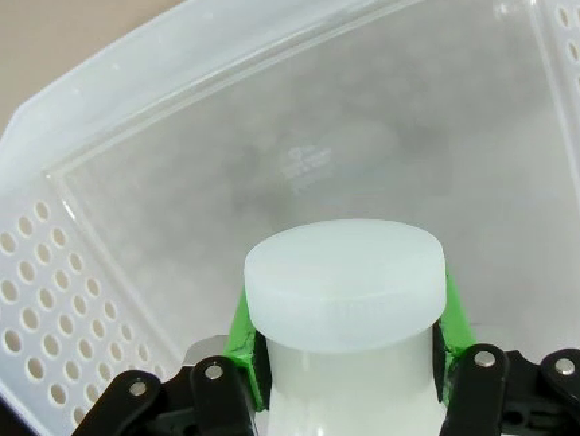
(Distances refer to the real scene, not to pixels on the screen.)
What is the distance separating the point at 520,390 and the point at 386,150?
9.6 cm

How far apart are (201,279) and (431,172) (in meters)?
0.099

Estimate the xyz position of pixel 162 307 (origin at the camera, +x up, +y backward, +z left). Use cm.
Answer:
(-3.8, -20.2, 5.5)

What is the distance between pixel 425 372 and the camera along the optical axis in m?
0.121

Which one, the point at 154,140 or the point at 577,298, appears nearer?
the point at 154,140

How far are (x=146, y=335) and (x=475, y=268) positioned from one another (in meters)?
0.140

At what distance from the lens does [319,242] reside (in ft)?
0.441

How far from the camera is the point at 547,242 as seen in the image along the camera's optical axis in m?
0.179

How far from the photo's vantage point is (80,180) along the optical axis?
17.8 centimetres

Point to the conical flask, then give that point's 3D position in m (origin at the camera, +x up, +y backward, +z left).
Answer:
(343, 277), at (-0.015, -0.118, -0.013)

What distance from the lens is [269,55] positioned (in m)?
0.153

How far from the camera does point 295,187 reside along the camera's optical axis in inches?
6.86

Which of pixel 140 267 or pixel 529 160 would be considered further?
pixel 140 267

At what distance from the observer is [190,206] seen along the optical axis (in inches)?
7.08

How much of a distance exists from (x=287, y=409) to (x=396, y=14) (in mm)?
124

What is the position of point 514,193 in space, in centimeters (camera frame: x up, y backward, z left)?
(0.9, -17.0, -8.4)

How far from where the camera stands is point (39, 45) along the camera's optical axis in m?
0.155

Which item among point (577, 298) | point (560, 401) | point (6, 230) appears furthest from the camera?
point (577, 298)
